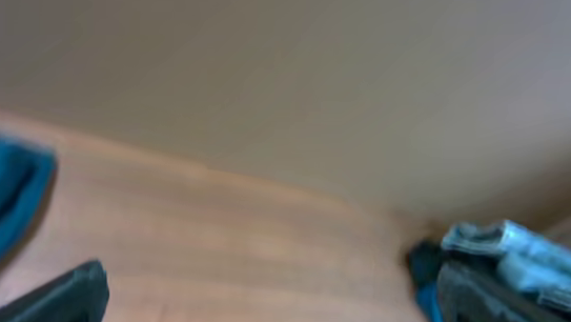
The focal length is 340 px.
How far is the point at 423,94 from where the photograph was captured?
578 millimetres

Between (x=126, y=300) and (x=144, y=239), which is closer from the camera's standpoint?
(x=126, y=300)

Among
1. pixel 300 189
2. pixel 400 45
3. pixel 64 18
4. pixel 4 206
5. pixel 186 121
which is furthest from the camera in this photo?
pixel 300 189

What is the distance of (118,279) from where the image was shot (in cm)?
41.6

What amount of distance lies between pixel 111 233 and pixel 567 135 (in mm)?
836

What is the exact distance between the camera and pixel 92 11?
1.429ft

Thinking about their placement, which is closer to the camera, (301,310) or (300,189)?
(301,310)

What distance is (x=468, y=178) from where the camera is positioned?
743 mm

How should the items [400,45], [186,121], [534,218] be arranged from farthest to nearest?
[534,218] → [186,121] → [400,45]

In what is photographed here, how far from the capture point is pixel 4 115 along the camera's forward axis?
1.697ft

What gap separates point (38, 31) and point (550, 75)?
78.9cm

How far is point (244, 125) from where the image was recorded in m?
0.59

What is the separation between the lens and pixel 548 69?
0.57 m

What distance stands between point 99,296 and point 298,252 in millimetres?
516

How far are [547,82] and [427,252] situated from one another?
1.216ft

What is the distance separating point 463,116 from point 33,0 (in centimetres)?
68.4

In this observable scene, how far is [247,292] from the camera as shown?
0.48 m

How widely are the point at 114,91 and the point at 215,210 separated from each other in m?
0.25

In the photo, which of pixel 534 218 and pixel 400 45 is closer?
pixel 400 45

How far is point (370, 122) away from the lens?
2.004ft

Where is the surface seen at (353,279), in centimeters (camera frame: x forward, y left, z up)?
(59.7, -11.8, -20.5)

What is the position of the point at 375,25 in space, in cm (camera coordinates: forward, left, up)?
(48.8, -12.9, 19.3)

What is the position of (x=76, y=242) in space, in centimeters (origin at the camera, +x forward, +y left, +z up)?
(42.5, 26.8, -10.4)
